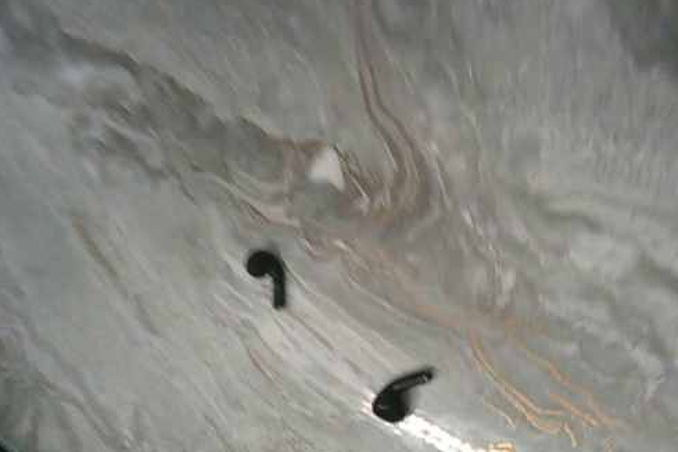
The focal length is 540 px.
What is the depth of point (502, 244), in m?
0.22
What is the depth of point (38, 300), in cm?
41.4
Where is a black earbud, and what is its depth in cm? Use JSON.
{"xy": [262, 262], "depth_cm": 27.8}
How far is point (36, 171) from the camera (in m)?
0.40
